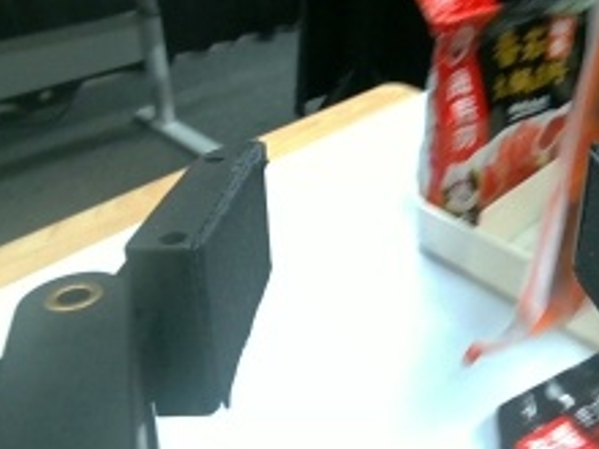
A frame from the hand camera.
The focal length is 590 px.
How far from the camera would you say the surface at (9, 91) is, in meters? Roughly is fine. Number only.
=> 1.74
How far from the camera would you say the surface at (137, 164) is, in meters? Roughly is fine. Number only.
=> 1.90
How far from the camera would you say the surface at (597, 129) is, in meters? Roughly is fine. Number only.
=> 0.19
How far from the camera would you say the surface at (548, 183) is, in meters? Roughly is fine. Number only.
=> 0.46
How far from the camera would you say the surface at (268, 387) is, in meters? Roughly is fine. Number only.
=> 0.37
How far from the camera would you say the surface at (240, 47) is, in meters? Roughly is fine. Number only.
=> 2.78
